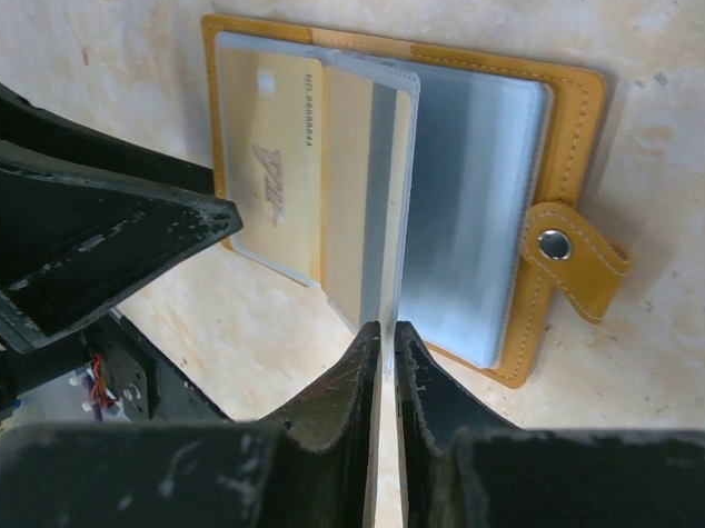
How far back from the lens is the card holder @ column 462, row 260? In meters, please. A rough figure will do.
Estimated at 0.15 meters.

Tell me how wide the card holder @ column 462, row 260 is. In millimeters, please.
About 90 millimeters, judging by the image.

